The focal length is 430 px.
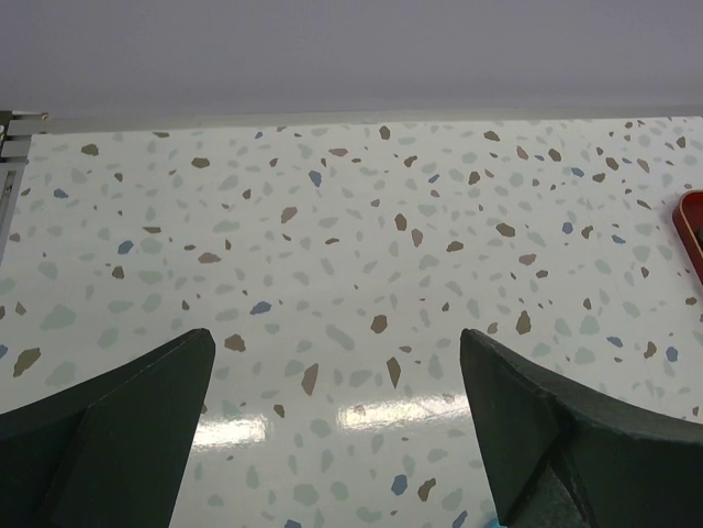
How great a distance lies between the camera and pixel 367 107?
507 millimetres

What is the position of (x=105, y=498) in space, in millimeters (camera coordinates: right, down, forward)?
(-50, 46, 84)

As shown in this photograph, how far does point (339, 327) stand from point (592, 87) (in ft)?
1.473

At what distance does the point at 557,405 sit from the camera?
80 mm

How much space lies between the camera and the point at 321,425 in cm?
35.6

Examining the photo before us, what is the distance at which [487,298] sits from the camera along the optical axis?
0.418 m

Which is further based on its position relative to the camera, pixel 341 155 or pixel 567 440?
pixel 341 155

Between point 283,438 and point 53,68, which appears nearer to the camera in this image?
point 283,438

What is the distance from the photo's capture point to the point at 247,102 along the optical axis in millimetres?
495

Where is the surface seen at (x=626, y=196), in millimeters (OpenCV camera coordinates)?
(308, -82, 487)

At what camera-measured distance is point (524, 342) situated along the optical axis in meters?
0.402

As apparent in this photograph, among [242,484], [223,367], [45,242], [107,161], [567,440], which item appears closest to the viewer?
[567,440]

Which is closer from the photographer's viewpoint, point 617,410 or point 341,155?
point 617,410

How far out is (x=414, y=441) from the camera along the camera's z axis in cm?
35.7

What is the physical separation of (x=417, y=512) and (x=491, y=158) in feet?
1.213

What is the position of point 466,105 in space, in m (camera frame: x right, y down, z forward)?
(0.132, -0.199, 0.523)

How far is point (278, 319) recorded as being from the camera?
0.390m

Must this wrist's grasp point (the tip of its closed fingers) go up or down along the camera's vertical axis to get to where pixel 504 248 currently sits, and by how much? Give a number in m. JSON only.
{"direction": "up", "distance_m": 0.045}

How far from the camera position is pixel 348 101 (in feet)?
1.670

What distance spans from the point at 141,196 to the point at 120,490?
0.399 m

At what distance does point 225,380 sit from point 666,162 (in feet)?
1.829

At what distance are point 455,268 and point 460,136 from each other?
173 millimetres

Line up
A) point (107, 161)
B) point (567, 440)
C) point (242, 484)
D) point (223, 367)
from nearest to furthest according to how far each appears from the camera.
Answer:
point (567, 440), point (242, 484), point (223, 367), point (107, 161)

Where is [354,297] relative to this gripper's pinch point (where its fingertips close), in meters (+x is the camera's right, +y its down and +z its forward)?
(0.004, 0.004, 0.257)

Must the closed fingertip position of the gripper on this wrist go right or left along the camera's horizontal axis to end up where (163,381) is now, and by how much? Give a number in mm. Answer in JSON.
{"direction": "left", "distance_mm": 42}

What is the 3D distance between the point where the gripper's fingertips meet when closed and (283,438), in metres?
0.237

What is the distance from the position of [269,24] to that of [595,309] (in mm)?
430
